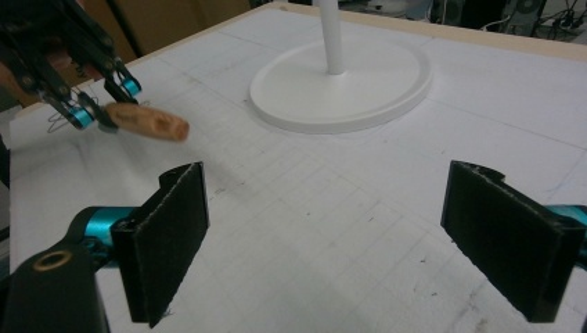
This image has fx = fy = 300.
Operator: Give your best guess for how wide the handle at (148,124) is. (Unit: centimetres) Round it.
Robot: 2
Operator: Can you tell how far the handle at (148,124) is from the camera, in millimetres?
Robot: 228
